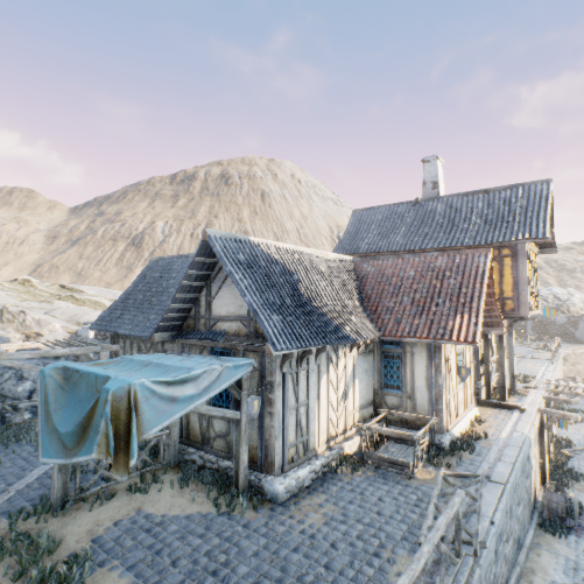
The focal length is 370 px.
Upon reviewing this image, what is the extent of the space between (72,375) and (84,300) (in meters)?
24.4

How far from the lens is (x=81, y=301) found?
97.3 ft

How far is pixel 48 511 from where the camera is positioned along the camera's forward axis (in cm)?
861

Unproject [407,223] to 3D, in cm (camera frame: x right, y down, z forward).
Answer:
(609, -362, 1901)

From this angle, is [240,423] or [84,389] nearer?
[84,389]

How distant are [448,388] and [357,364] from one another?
3044 mm

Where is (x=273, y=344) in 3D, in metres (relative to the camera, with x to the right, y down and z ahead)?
(-0.39, 1.16, 8.51)

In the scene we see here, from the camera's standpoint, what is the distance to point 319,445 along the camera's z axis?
34.4 ft

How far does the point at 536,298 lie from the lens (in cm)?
1684

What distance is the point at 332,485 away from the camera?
31.2 feet

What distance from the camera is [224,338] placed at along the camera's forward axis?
35.0 ft

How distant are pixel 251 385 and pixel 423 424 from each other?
19.7 feet

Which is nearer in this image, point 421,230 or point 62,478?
point 62,478

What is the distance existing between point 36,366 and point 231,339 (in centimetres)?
634

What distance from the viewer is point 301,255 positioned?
512 inches

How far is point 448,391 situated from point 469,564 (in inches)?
243

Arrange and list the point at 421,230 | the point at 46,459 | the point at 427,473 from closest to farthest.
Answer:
1. the point at 46,459
2. the point at 427,473
3. the point at 421,230

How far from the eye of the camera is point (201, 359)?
9211mm

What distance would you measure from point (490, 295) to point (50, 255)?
86676mm

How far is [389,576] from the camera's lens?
6402mm

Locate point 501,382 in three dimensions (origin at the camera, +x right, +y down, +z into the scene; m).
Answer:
(9.10, 3.91, 15.84)

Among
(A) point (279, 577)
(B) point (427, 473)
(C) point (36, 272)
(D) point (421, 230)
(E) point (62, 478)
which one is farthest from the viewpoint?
(C) point (36, 272)

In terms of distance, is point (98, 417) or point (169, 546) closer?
point (98, 417)
